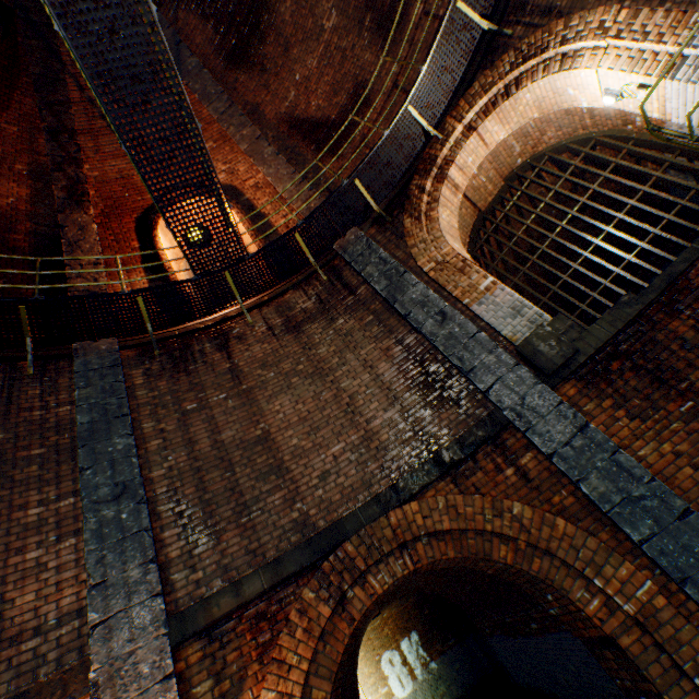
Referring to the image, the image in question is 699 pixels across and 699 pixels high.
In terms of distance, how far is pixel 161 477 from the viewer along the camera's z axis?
503cm

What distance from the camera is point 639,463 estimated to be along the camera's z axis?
13.1 ft

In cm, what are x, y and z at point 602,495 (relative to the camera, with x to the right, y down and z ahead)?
(291, 168, 402)

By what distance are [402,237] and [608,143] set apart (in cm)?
494

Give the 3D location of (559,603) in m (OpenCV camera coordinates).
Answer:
(2.48, 3.00, 4.13)

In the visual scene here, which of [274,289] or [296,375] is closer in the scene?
[296,375]

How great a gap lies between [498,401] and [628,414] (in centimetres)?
149

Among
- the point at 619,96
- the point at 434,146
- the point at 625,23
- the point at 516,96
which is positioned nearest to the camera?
the point at 625,23

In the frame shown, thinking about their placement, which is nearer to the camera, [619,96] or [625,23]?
[625,23]

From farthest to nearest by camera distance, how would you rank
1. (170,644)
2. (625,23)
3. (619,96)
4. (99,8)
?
(619,96) → (625,23) → (99,8) → (170,644)

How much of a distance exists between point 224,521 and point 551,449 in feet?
14.3

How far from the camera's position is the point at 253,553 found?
4.48m

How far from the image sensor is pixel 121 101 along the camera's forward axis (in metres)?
4.61

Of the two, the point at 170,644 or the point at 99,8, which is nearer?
the point at 170,644

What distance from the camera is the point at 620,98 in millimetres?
5414

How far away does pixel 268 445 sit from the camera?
18.1ft

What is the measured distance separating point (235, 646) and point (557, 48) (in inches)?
368

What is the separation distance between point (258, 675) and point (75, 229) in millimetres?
9117

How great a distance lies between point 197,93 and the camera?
927 centimetres

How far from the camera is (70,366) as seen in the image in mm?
6129

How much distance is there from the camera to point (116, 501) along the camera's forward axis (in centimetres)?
449

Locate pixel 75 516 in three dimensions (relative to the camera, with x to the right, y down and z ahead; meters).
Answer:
(-3.47, 2.11, 4.43)

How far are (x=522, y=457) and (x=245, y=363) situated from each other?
193 inches
